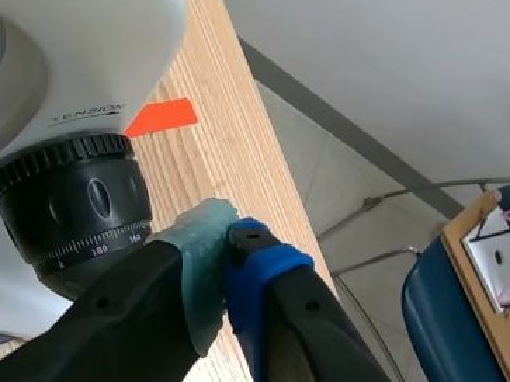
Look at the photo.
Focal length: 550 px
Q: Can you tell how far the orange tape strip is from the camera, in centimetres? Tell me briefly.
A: I'd estimate 39.5 centimeters.
